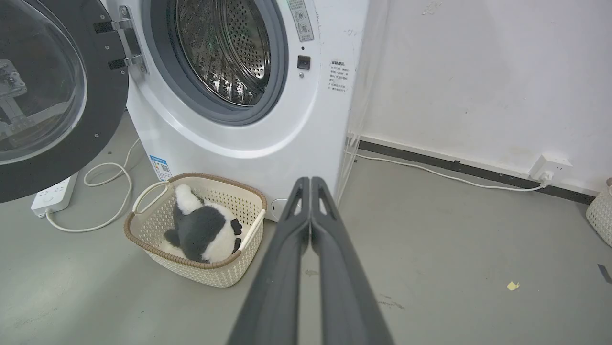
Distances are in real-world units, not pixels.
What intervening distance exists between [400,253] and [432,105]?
542 millimetres

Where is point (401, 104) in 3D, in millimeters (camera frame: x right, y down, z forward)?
(369, -248, 891)

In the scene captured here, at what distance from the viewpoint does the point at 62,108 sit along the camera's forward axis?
0.438m

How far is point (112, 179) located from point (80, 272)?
1.246ft

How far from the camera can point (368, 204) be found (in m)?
0.816

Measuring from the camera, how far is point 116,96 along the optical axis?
521 mm

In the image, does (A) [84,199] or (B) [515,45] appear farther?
(A) [84,199]

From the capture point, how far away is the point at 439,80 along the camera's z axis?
0.801 m

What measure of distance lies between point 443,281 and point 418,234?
149 millimetres

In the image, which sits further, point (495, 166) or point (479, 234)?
point (495, 166)

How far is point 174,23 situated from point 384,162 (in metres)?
0.856

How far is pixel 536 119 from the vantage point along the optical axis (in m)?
0.758

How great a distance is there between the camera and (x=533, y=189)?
864 mm

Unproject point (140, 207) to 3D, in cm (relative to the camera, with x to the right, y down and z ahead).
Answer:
(-39.9, 9.3, 56.6)

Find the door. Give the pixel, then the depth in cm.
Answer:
[43,91], 40.2 cm

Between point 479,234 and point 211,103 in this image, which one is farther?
point 479,234

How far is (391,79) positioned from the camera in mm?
855

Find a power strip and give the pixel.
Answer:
(52, 194)

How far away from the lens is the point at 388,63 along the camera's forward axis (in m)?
0.827
